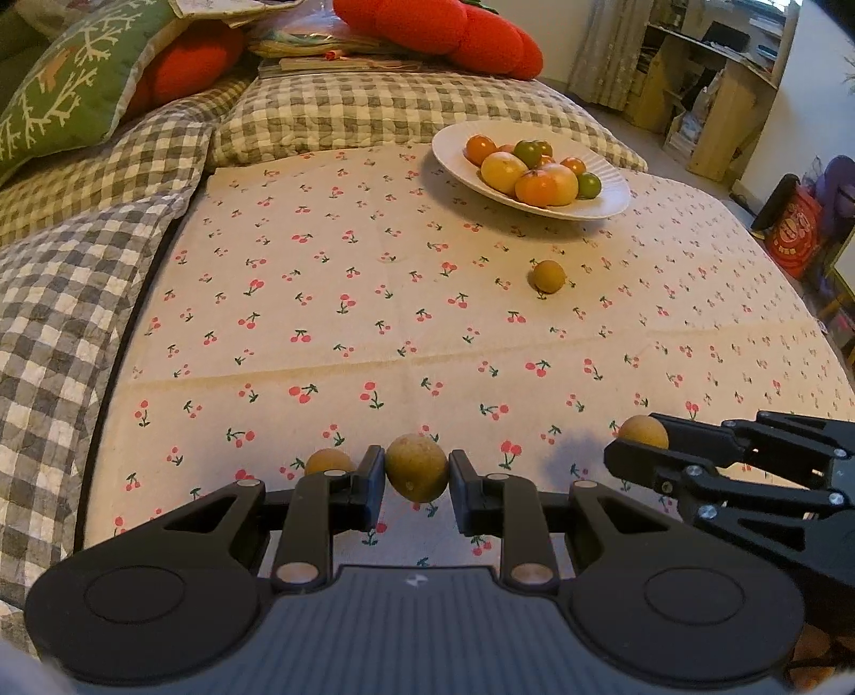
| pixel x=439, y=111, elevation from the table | 4.7 cm. |
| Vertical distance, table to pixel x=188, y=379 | 0.0 cm. |
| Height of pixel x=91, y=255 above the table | 5.0 cm. |
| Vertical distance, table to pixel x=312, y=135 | 2.8 cm. |
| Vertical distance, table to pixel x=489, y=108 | 5.4 cm. |
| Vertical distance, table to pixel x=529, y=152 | 5.3 cm. |
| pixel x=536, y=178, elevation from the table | 5.3 cm. |
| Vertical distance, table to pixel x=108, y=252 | 4.5 cm. |
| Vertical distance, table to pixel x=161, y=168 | 4.8 cm. |
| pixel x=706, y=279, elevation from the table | 0.0 cm. |
